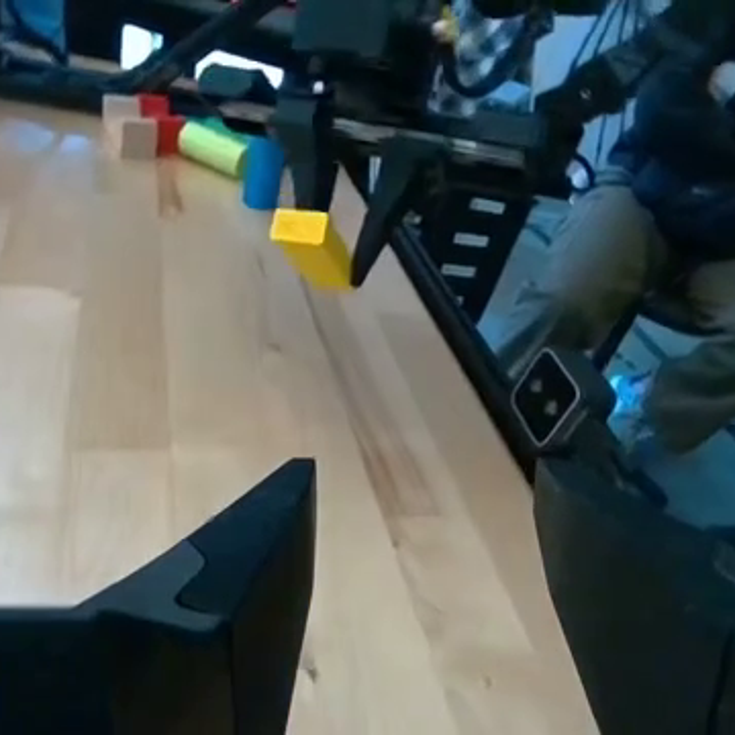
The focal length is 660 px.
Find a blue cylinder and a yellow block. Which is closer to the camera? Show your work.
Blue cylinder: pixel (266, 184), depth: about 52.4 cm
Yellow block: pixel (307, 235), depth: about 30.1 cm
Depths: 30.1 < 52.4
Closer: yellow block
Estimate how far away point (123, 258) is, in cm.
41.7
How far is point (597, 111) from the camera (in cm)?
71.4
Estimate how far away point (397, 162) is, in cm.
32.8
